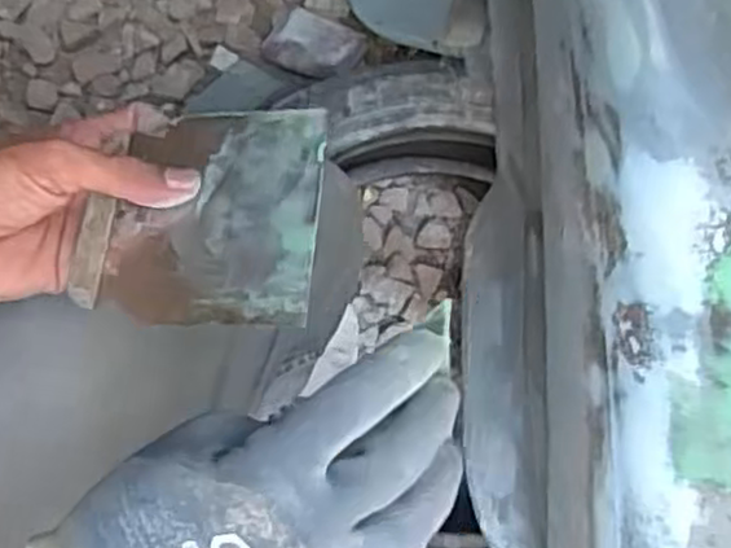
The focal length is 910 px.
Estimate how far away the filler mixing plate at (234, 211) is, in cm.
44.7
